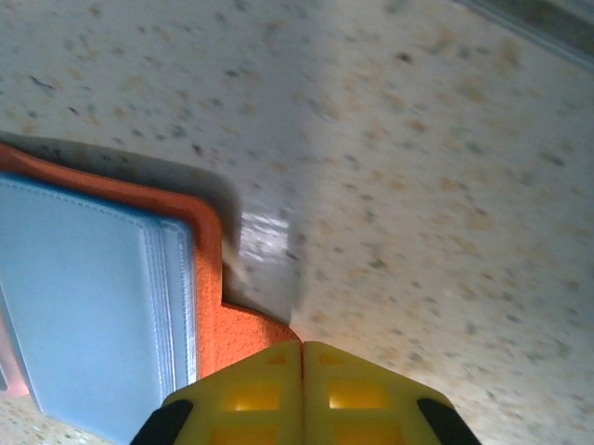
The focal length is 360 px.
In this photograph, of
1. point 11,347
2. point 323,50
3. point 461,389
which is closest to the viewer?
point 323,50

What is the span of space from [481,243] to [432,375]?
0.127 ft

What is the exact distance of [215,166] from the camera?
0.083 meters

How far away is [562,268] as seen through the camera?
0.071m

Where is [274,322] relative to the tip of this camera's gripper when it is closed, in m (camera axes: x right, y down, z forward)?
(-0.008, -0.009, 0.004)

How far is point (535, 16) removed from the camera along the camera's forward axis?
56 mm

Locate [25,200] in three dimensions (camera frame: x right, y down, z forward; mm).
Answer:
(-68, -6, 90)

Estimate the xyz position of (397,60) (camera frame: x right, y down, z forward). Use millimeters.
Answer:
(18, -29, 64)

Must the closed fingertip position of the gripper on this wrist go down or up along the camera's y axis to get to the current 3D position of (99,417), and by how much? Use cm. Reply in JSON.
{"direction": "down", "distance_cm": 2.9}

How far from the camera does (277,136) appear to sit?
0.076 meters

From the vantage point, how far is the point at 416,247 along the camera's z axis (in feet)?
0.255

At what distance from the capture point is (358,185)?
2.98 inches

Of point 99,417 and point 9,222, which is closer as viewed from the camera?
point 9,222

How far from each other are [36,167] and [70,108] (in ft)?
0.059

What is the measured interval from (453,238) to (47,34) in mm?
99

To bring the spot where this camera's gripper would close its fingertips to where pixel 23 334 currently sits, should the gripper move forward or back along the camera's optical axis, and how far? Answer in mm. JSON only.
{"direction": "forward", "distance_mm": 20}

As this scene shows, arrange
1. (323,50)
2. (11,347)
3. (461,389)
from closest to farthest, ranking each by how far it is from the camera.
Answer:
(323,50) < (461,389) < (11,347)

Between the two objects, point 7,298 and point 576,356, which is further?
point 7,298

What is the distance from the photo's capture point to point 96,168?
0.304ft

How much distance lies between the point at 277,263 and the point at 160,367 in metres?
0.045

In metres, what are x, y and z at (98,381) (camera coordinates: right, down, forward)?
(-0.061, 0.048, 0.111)

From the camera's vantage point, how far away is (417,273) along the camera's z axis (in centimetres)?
8.0

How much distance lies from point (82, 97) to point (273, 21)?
1.99 inches

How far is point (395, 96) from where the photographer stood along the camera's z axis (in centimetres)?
6.6

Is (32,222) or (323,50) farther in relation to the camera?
(32,222)

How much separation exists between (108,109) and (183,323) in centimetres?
5.5

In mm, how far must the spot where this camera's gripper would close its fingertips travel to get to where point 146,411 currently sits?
55
